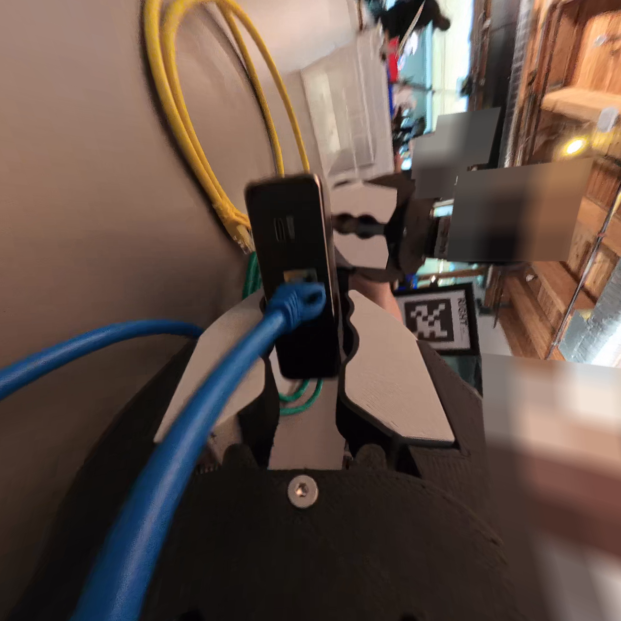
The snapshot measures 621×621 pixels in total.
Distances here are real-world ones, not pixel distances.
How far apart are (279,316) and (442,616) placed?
0.229ft

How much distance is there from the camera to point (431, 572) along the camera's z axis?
0.041m

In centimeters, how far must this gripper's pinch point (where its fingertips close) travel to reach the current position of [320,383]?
16.1

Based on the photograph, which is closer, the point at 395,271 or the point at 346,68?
the point at 395,271

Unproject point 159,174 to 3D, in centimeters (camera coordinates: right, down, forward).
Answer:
(-7.4, -6.7, 12.8)

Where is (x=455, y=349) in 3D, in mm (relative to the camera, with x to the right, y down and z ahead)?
(489, 130, 879)

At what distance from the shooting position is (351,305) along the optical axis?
0.113m

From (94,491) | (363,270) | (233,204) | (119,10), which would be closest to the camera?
(94,491)

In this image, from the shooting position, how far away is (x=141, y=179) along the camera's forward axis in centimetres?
11.9

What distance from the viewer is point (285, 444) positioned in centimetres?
23.4

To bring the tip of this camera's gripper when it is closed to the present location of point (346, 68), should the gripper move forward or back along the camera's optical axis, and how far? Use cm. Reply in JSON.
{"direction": "forward", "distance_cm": 17.6}

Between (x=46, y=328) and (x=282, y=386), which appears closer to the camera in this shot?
(x=46, y=328)

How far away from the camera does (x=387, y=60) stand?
2994mm

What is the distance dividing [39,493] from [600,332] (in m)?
3.946

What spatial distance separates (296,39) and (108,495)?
481 millimetres

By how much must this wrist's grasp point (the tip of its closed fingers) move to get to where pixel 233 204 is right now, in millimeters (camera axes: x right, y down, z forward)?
(-54, -66, 40)

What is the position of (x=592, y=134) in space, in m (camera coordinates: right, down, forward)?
(4.097, -2.560, 3.787)

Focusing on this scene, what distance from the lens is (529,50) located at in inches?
160.01

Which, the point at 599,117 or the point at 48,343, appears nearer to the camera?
the point at 48,343

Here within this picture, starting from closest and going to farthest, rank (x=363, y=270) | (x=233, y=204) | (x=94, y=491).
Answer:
(x=94, y=491) → (x=233, y=204) → (x=363, y=270)

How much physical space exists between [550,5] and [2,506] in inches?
273.62

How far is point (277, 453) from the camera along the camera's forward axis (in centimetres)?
21.9

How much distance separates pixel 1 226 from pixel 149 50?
0.110 metres

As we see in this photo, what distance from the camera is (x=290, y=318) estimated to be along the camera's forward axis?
0.286 feet

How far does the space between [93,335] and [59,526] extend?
4.8cm

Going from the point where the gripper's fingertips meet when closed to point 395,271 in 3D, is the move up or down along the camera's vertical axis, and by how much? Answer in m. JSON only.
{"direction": "up", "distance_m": 0.027}

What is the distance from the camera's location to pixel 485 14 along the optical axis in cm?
444.1
